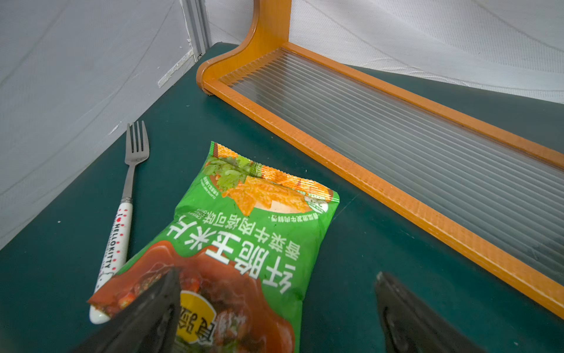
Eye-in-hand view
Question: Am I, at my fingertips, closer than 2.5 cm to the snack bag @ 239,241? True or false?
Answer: false

